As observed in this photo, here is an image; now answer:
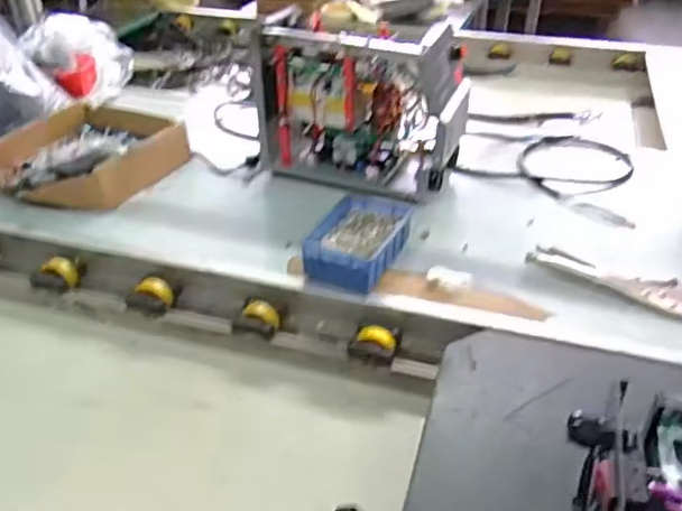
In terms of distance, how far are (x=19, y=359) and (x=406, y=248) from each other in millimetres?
513

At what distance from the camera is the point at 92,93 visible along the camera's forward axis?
1216mm

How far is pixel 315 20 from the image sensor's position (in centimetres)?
93.8

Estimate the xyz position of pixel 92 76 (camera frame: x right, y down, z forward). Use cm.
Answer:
(-47.1, -33.9, 120.8)

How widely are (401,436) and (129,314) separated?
381 mm

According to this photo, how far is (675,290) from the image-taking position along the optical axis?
2.472ft

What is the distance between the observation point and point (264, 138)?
98.2 cm

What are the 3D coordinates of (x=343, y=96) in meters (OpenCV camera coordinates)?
(0.004, -0.227, 0.913)

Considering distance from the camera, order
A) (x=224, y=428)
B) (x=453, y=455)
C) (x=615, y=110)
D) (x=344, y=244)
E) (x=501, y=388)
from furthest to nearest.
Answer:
(x=615, y=110), (x=344, y=244), (x=224, y=428), (x=501, y=388), (x=453, y=455)

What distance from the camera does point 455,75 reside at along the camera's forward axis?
915 millimetres

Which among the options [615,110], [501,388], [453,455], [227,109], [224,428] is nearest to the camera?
[453,455]

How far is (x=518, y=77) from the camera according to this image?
5.123 feet

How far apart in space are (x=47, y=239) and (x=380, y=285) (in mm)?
482

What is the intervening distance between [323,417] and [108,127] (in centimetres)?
71.1

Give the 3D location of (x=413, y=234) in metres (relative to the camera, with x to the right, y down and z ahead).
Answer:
(0.100, -0.029, 0.884)

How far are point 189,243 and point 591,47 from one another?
49.11 inches

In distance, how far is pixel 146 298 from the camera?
806 millimetres

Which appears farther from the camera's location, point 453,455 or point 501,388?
point 501,388

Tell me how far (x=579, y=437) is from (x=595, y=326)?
0.35 meters

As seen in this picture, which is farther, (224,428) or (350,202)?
(350,202)

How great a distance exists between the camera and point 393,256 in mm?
808

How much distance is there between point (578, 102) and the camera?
146.8 centimetres
